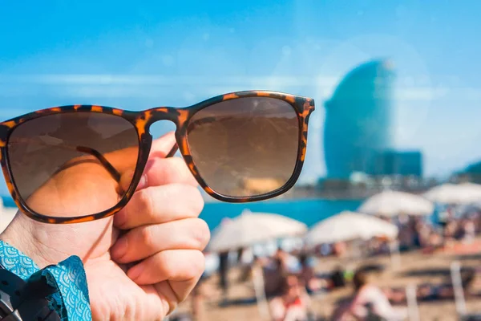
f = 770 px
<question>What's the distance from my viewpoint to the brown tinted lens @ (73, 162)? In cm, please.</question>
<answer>32.1 cm</answer>
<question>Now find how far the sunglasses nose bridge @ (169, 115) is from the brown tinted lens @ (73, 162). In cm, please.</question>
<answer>4.4 cm</answer>
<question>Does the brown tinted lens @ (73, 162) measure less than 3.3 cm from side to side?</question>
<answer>no</answer>
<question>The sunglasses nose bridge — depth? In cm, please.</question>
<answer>32.5 cm</answer>
